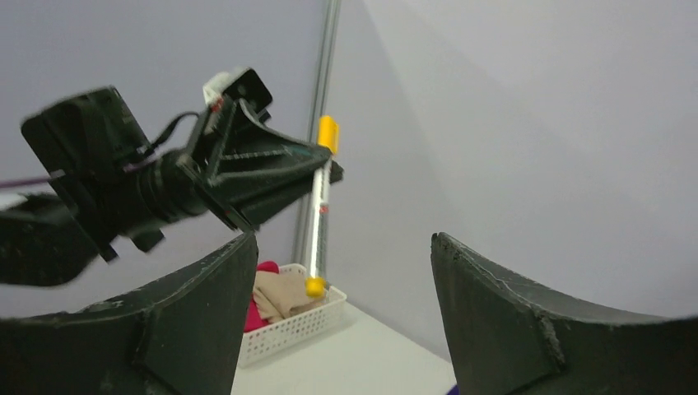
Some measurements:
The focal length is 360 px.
1. Compared to pixel x=127, y=110, how much farther from the lens is pixel x=677, y=68?
[1] 0.031 m
[2] 0.062 m
[3] 0.244 m
[4] 0.123 m
3
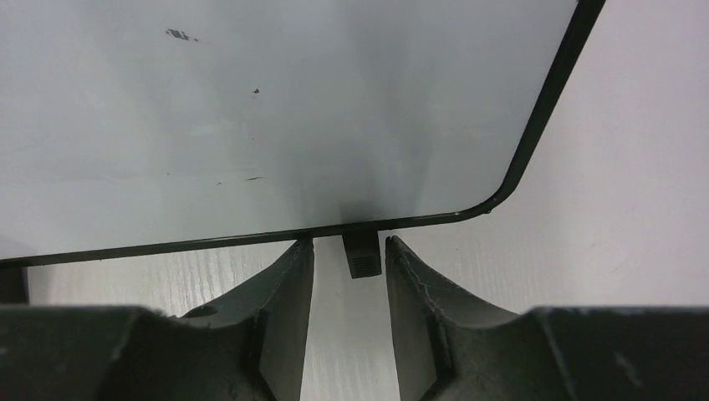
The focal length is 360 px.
2. Compared to pixel x=212, y=153, how much farther from the lens is pixel x=515, y=291?
[1] 0.006 m
[2] 0.065 m
[3] 0.030 m
[4] 0.014 m
2
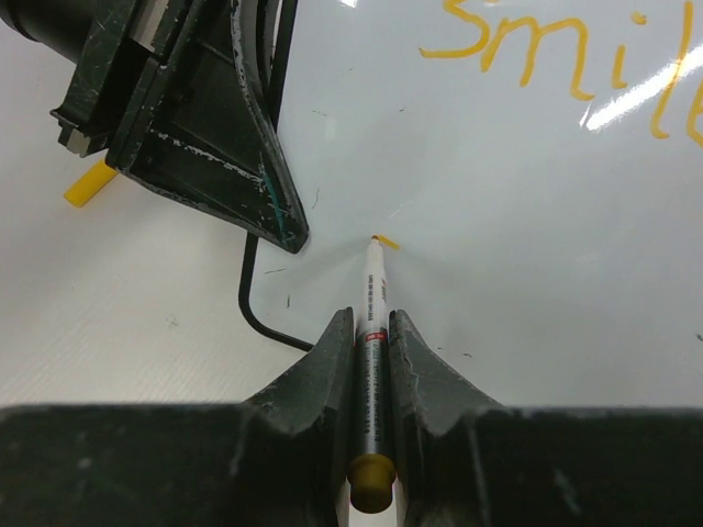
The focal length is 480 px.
3. Compared to pixel x=192, y=422, how much farther from the lens is pixel x=690, y=342?
[1] 0.331 m
[2] 0.166 m
2
